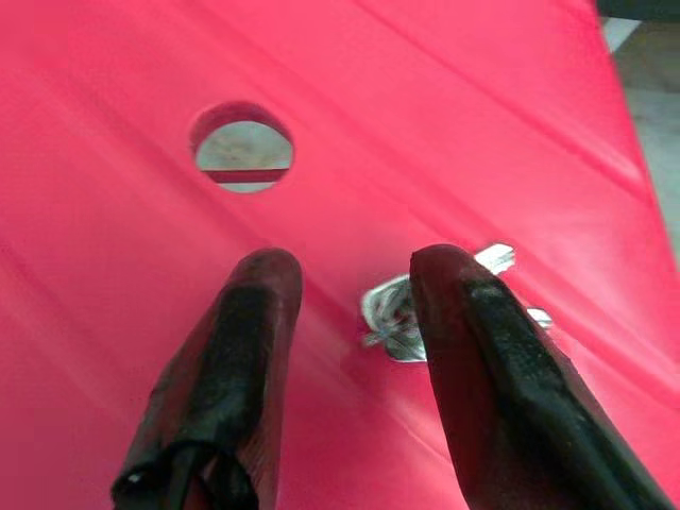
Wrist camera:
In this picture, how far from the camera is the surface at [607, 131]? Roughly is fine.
13 centimeters.
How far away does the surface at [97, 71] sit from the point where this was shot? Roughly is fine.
13 centimeters.
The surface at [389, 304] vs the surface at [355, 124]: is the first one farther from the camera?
No.
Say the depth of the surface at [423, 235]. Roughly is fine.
12 centimeters.
